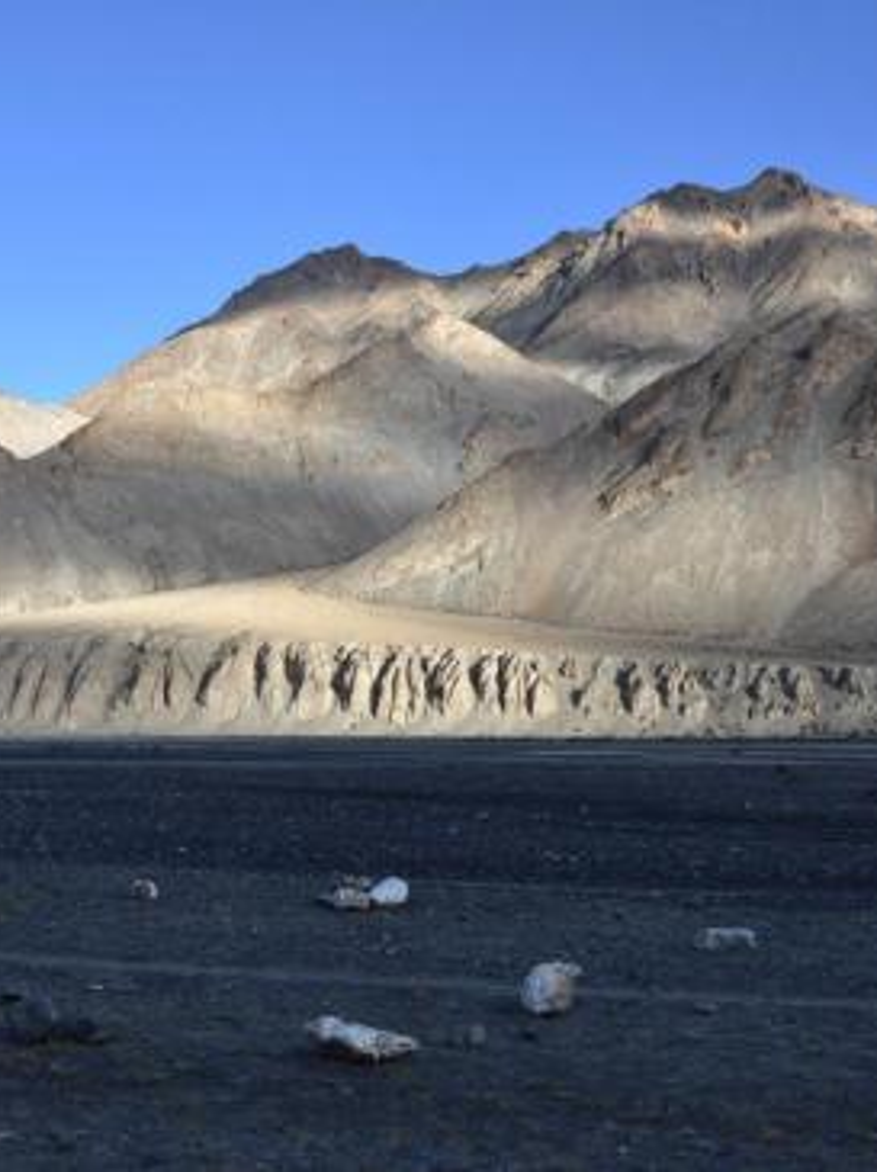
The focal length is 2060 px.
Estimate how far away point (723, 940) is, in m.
11.594
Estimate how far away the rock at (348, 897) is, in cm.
1356.2
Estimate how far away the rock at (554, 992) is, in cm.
932.4
